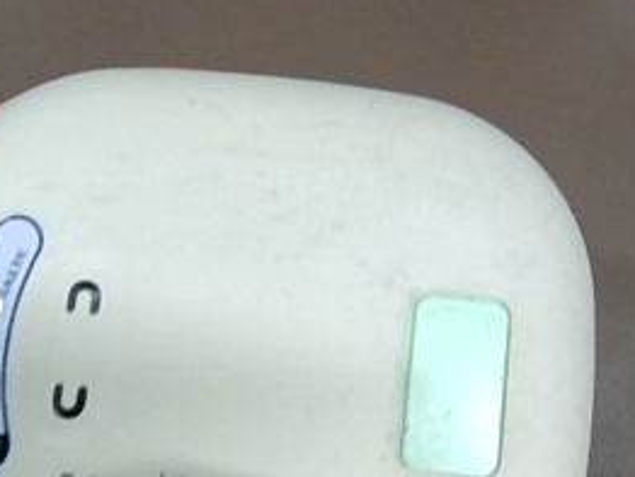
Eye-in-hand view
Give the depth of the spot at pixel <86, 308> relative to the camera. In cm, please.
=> About 25.1 cm
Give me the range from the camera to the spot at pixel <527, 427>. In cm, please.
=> About 23.9 cm
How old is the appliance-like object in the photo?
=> The photo can't show how old it is.
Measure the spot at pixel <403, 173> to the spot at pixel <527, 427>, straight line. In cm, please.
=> About 7.5 cm
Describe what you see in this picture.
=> A close view of a smooth, off-white rounded object with a pale green rectangle, two dark U-shaped marks or slots, and part of a bluish label at the left edge.
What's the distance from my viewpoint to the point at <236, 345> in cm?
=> About 24.7 cm
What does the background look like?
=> The background is a plain, blurry brown surface.
